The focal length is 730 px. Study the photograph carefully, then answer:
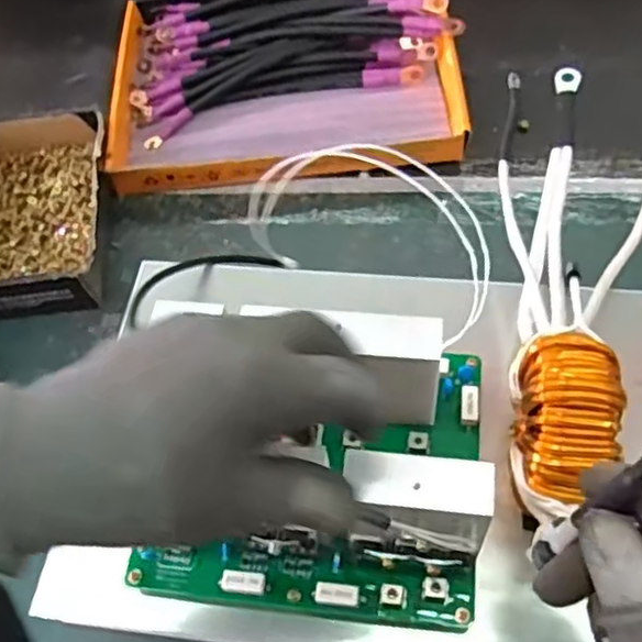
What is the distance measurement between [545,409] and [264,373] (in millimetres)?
161

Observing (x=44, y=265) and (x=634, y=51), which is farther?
(x=634, y=51)

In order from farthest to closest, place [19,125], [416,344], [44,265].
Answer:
[19,125] > [44,265] > [416,344]

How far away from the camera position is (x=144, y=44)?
805 millimetres

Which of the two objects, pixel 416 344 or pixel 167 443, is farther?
pixel 416 344

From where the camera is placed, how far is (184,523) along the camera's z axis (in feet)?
0.797

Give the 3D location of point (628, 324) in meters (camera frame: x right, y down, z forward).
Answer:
(0.206, 0.003, 0.482)

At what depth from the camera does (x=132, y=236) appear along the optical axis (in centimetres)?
69.5

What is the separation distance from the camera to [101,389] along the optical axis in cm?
23.7

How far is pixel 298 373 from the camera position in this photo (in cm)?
25.8

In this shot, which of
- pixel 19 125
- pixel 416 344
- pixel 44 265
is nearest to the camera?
pixel 416 344

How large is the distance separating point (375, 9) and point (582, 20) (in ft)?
0.725

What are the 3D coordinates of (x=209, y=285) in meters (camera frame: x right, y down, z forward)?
(-0.081, -0.026, 0.527)

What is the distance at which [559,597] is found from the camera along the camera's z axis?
0.917ft

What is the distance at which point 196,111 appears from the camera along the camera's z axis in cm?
75.8

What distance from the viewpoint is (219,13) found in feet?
2.647

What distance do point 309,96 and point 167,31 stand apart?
181 mm

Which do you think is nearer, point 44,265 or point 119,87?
point 44,265

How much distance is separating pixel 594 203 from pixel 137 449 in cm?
56.0

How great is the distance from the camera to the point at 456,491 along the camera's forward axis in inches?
12.78

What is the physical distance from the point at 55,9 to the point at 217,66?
25.6cm

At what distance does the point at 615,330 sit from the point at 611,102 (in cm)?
34.1

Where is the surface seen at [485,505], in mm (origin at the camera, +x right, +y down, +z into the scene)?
(73, 82, 321)
